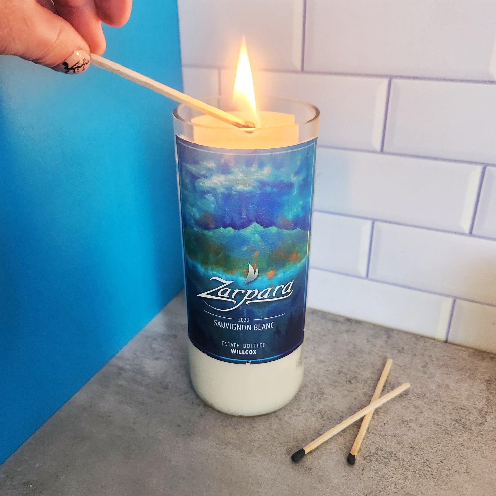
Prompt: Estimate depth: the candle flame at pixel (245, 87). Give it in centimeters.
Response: The camera sees the candle flame at pixel (245, 87) at a depth of 37.5 centimeters.

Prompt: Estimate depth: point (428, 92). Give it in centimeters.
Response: The camera sees point (428, 92) at a depth of 41.9 centimeters.

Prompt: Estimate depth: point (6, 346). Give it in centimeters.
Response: The camera sees point (6, 346) at a depth of 38.2 centimeters.

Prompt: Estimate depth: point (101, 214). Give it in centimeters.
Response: The camera sees point (101, 214) at a depth of 43.1 centimeters.

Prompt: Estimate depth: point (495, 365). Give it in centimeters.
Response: The camera sees point (495, 365) at a depth of 46.5 centimeters.

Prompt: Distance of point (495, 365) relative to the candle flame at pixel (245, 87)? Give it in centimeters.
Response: A straight line from the candle flame at pixel (245, 87) to point (495, 365) would be 24.5 centimeters long.

